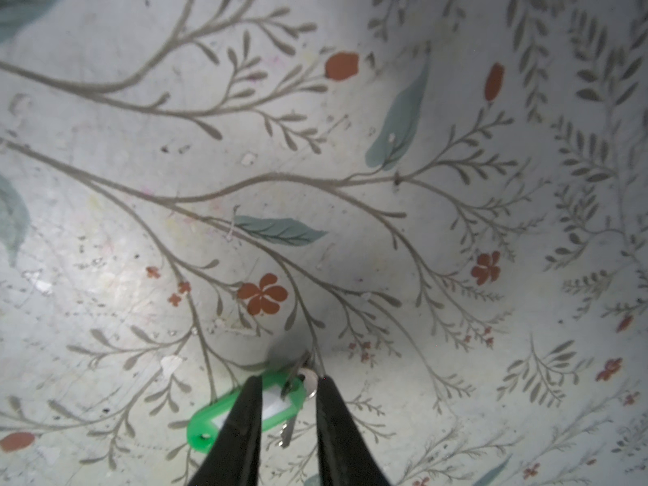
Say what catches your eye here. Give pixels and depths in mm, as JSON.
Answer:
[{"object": "silver key blade", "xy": [286, 435], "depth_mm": 116}, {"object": "green tag", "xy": [211, 424], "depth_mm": 100}]

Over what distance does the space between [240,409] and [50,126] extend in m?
0.083

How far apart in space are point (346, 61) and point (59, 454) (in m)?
0.154

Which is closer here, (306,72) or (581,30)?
(306,72)

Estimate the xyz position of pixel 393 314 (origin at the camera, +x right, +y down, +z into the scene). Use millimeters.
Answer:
(26, 26, 113)

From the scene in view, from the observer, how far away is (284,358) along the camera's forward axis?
0.339 feet

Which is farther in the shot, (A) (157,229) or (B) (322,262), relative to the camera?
(B) (322,262)

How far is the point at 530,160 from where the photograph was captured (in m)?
0.107

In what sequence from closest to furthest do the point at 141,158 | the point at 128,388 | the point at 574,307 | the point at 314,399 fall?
the point at 141,158 < the point at 128,388 < the point at 314,399 < the point at 574,307

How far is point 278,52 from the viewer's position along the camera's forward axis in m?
0.068

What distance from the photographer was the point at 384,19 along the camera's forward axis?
7.4cm

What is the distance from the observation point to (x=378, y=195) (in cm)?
9.2

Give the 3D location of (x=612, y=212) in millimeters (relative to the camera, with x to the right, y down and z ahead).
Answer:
(120, -12, 131)

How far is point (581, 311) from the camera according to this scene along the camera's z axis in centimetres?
15.0

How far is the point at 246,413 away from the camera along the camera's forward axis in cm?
7.3

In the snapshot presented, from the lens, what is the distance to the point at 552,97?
10.0 cm

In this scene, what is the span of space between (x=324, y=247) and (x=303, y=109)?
0.040m
